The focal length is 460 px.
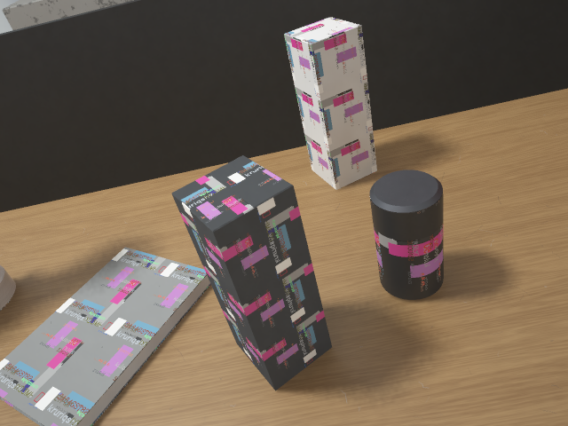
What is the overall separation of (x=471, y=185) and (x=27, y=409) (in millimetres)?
566

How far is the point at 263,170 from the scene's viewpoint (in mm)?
361

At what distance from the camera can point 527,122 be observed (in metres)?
0.693

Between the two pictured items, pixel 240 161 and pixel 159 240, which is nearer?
pixel 240 161

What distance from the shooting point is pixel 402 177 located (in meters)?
0.439

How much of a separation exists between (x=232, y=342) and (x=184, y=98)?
667mm

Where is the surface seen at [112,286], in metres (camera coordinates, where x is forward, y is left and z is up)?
(0.567, 0.211, -0.090)

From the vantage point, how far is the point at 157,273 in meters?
0.568

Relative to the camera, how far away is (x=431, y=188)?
416 millimetres

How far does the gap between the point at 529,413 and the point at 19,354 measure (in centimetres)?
50.7

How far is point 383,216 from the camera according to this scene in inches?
16.49

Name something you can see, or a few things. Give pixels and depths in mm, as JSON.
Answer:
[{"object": "can", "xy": [408, 232], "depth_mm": 417}, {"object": "box", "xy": [257, 265], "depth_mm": 348}]

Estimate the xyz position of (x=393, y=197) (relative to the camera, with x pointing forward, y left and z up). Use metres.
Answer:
(0.418, -0.099, 0.014)

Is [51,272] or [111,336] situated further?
[51,272]

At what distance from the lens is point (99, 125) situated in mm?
1027

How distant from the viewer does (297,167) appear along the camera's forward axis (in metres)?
0.732

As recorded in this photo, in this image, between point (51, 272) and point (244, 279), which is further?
point (51, 272)

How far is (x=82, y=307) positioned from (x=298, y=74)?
396mm
